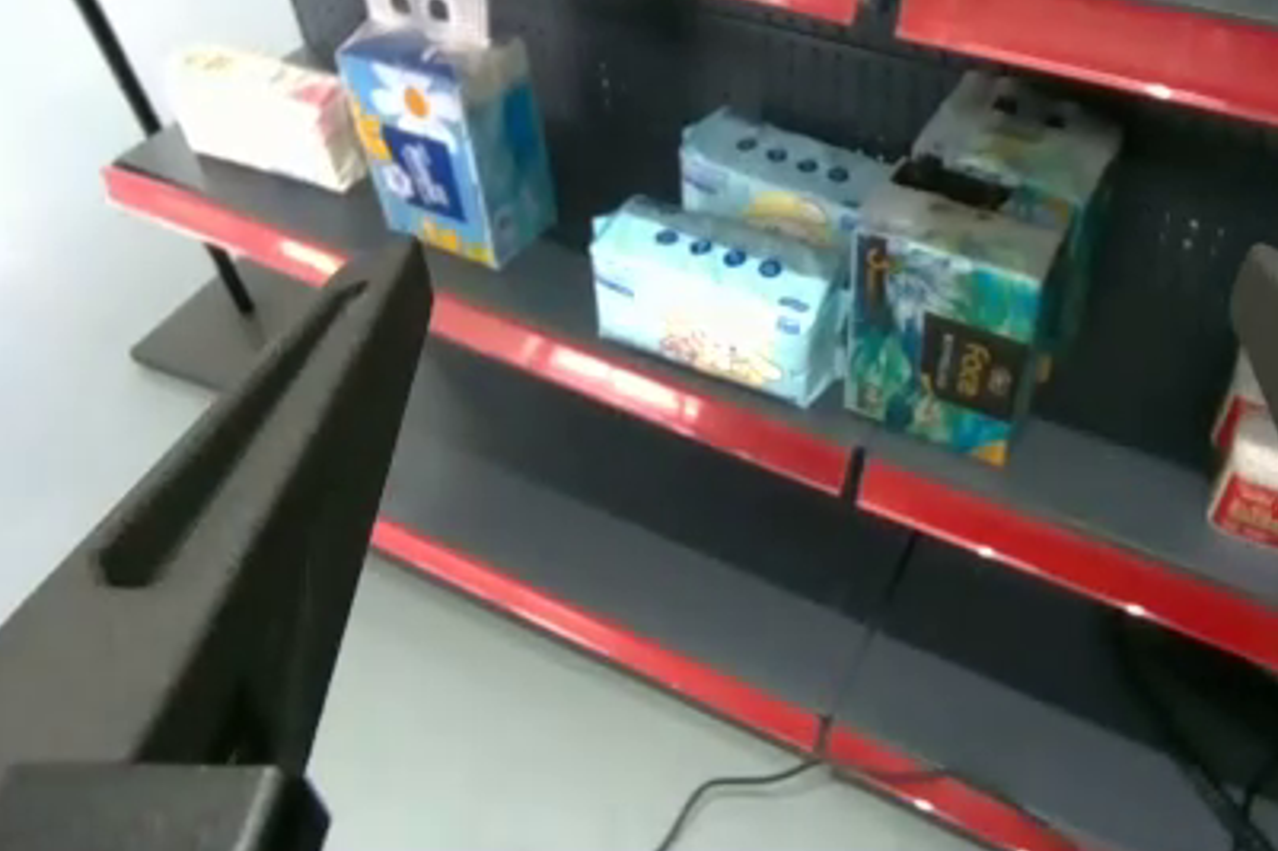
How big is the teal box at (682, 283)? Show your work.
Actual size ≈ 22.2 cm
Edges: (591, 253), (839, 336)
Size in pixels = √((839 - 591)² + (336 - 253)²) = 262 px
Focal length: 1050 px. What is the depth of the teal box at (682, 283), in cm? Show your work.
Depth = focal length · actual size / size in pixels = 1050 · 22.2 / 262 = 89.0 cm
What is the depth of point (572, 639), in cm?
126.7
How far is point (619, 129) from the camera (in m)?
1.11
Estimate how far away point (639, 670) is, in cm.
123.3
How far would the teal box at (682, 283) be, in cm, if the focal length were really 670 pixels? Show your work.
Depth = focal length · actual size / size in pixels = 670 · 22.2 / 262 = 56.8 cm
